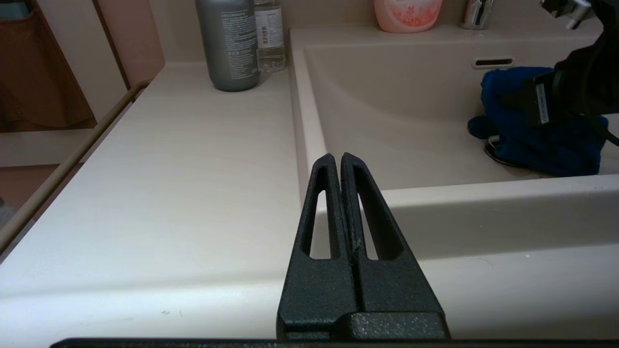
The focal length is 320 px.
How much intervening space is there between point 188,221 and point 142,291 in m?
0.07

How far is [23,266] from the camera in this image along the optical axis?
0.746 feet

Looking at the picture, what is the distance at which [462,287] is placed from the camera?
201 millimetres

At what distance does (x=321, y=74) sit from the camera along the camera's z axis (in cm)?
46.7

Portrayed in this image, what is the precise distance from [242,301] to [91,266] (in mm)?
119

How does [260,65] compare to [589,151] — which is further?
[260,65]

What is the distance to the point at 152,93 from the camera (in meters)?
0.46

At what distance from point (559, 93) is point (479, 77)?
17.3 centimetres

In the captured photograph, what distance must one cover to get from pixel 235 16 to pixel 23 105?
0.45 m

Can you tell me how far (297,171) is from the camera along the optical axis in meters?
0.31

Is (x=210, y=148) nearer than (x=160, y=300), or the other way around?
(x=160, y=300)

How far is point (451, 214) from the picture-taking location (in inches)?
7.28

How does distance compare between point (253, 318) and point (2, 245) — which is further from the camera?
point (2, 245)

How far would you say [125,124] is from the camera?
1.264ft

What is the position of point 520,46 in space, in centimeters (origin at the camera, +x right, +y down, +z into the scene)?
(32.6, -20.5, 48.4)

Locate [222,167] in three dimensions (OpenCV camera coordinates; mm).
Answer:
(-88, -10, 316)

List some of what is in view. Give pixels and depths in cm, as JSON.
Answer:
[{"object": "chrome drain plug", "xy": [493, 151], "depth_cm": 44.9}, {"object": "counter", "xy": [193, 165], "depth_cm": 31.9}, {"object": "towel", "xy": [532, 140], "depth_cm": 38.5}]

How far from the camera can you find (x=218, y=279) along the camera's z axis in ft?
0.71
